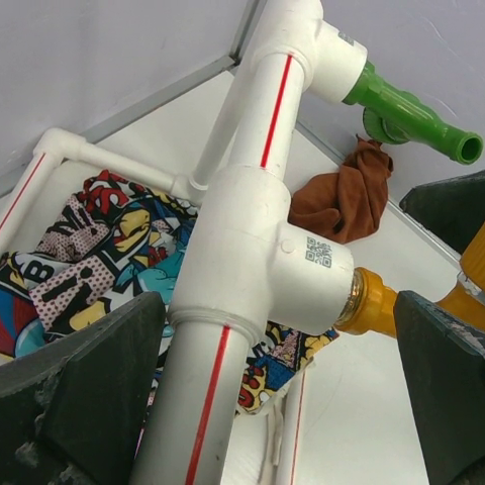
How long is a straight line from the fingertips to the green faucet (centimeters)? About 16.3 centimeters
